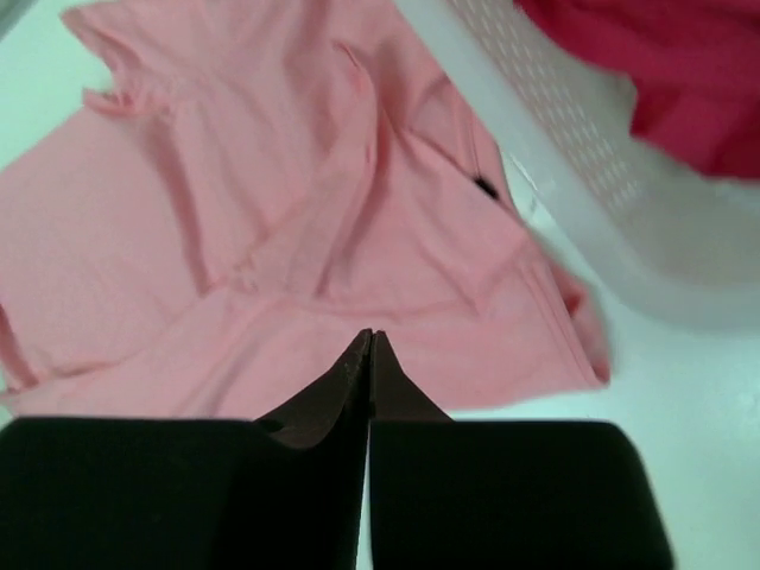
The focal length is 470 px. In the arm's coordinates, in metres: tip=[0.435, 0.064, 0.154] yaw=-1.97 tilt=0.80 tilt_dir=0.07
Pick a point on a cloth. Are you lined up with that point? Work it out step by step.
Cloth: pixel (265, 198)
Where the gripper would land if lowered vertically: (481, 276)
Gap right in the image ≈ -0.150 m
Gap up in the image ≈ 0.044 m
Image right, in the arm's axes = (cos(yaw), sin(yaw)) = (cos(-1.97), sin(-1.97)) = (-0.389, -0.921)
Image up, in the arm's axes = (-sin(yaw), cos(yaw)) = (0.921, -0.389)
Move = gap right · image right + gap up · image up = -0.150 · (-0.389, -0.921) + 0.044 · (0.921, -0.389) = (0.099, 0.121) m
Target = tip + move = (0.435, 0.064) + (0.099, 0.121) = (0.534, 0.185) m
Length of the move = √(0.099² + 0.121²) = 0.156 m
Lined up (within 0.02 m)? 0.156 ≥ 0.02, so no
